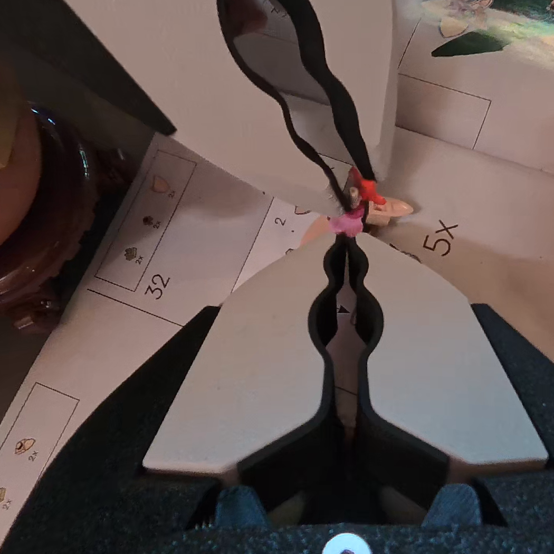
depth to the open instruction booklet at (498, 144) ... 151mm
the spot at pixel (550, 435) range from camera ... 61mm
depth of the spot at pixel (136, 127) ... 185mm
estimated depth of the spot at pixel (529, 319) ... 135mm
